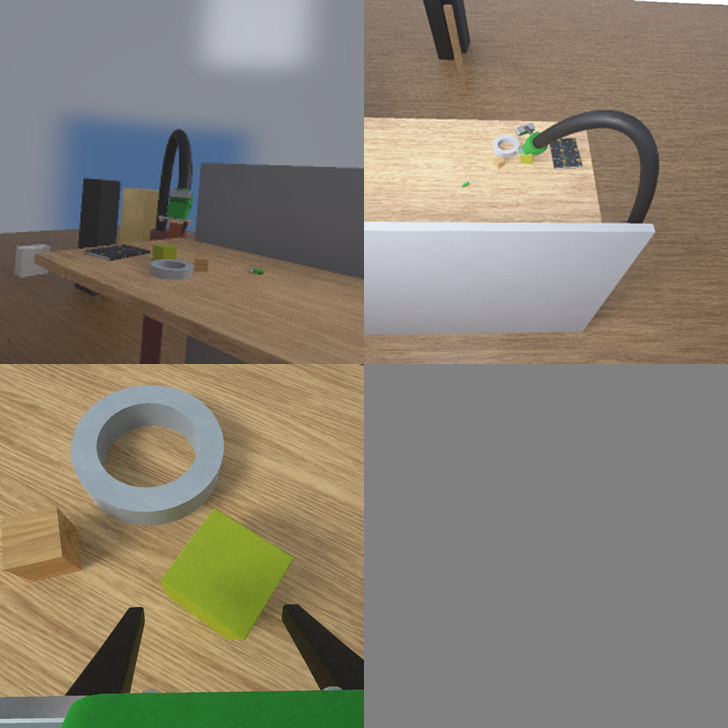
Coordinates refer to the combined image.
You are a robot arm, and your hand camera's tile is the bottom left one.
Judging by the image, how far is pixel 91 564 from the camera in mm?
197

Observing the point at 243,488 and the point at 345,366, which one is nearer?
the point at 243,488

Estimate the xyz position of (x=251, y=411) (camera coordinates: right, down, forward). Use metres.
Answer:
(0.062, -0.120, 0.243)

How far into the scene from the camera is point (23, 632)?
0.181 m

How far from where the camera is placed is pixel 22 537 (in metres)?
0.167

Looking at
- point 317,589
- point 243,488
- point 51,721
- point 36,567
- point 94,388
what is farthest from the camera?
point 94,388

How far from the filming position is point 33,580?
191 mm

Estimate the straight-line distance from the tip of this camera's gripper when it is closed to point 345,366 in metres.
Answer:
0.292

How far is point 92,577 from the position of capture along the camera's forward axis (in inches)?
7.63

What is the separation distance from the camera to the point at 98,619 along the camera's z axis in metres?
0.184

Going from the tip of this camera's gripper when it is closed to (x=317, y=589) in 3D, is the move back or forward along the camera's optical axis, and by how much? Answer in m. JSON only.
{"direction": "forward", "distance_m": 0.089}

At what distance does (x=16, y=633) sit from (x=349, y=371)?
1.180 ft

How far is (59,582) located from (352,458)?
9.96 inches

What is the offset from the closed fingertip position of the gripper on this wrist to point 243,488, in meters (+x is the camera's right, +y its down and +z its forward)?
(0.038, -0.072, 0.115)

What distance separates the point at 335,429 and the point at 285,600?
0.160 m

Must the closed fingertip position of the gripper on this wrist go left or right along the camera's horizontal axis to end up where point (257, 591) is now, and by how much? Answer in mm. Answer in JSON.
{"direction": "right", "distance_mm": 27}

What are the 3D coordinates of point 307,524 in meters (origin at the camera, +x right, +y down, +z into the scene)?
(0.096, -0.016, 0.208)

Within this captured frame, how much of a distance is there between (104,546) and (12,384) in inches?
7.37

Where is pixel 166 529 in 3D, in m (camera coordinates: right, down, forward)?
(-0.012, -0.013, 0.206)

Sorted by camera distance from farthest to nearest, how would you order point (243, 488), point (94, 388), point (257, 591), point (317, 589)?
point (94, 388), point (243, 488), point (317, 589), point (257, 591)

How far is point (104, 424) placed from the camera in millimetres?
208

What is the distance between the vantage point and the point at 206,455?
19.9 centimetres

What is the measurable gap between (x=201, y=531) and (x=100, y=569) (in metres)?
0.087

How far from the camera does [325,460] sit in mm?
227

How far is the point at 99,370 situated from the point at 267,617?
26.5 centimetres

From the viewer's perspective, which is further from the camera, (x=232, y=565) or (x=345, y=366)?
(x=345, y=366)
